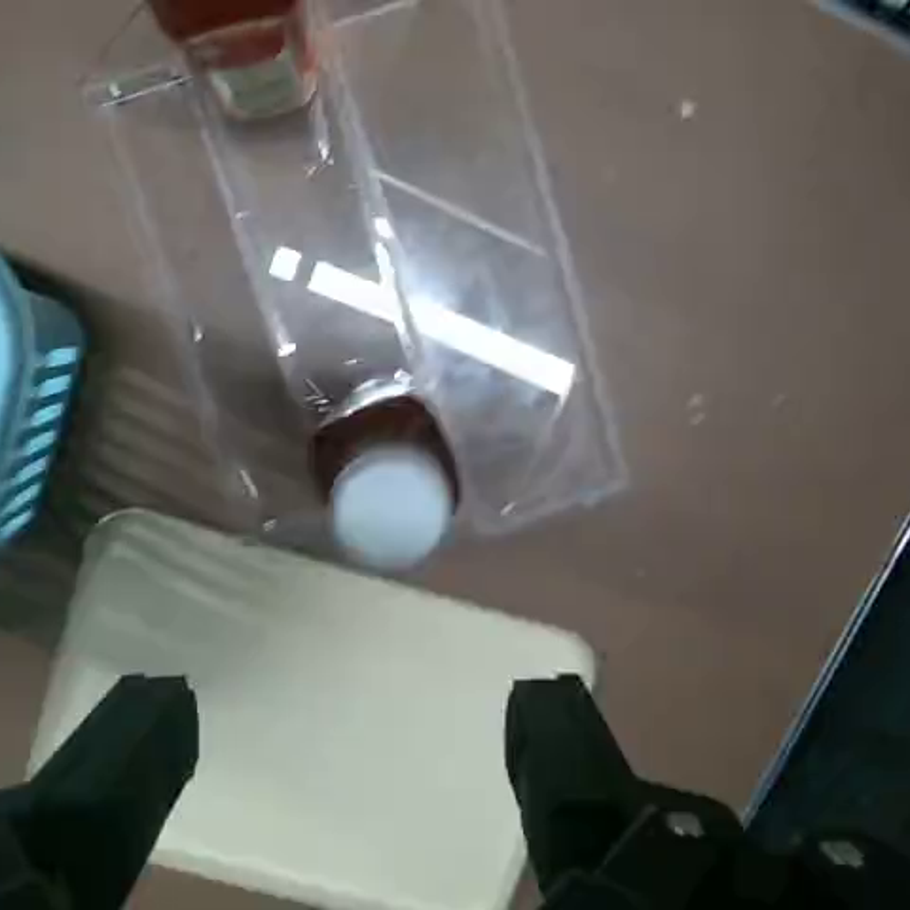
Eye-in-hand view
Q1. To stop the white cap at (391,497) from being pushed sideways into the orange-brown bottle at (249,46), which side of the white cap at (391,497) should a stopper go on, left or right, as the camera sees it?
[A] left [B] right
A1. A

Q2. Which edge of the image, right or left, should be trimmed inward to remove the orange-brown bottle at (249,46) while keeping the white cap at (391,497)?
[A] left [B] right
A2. A

